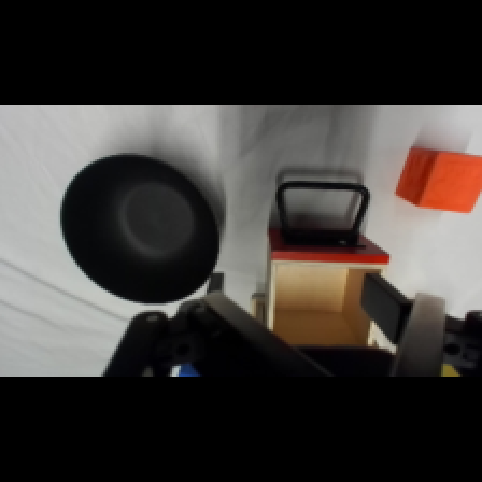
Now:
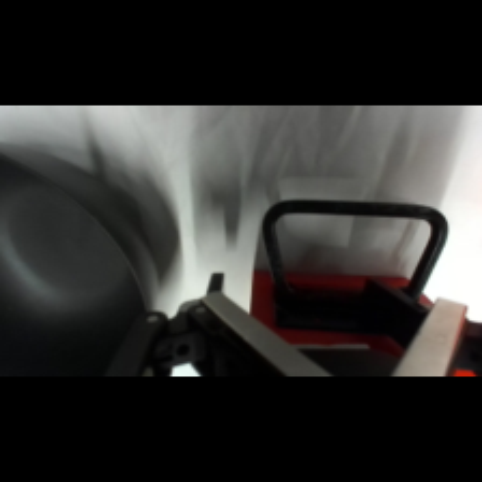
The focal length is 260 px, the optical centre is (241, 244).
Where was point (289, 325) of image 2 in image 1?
[289, 246]
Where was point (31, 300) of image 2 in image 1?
[131, 254]
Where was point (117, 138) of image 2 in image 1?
[196, 158]
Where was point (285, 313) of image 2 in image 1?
[287, 242]
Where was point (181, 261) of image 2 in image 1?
[225, 228]
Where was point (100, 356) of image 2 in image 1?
[177, 283]
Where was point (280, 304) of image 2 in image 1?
[284, 239]
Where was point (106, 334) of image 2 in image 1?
[178, 273]
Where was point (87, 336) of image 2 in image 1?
[166, 275]
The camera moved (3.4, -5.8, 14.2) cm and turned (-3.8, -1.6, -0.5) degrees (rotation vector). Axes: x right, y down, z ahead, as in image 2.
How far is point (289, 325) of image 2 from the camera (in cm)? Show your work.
Match in image 1: (289, 246)
Lens distortion: small
Without the rotation = (289, 246) rotated by (3.8, 1.6, 0.5) degrees = (297, 229)
Disparity in y = 229 - 325 = -96 px
Pixels from centre = 229 - 244 = -15 px
Depth = (focal length · move down - pixels from centre · move ahead) / disparity = (260 · (-5.8) - (-15) · 14.2) / (-96) = (-1508 - (-213)) / (-96) = -1295 / (-96) = 13.5 cm
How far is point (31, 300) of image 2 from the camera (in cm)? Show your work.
Match in image 1: (131, 254)
Lens distortion: small
Without the rotation = (131, 254) rotated by (3.8, 1.6, 0.5) degrees = (139, 236)
Disparity in x = 139 - 31 = 108 px
Pixels from centre = 139 - 241 = -102 px
Depth = (focal length · move right - pixels from centre · move ahead) / disparity = (260 · 3.4 - (-102) · 14.2) / 108 = (884 - (-1448.4)) / 108 = 2332.4 / 108 = 21.6 cm
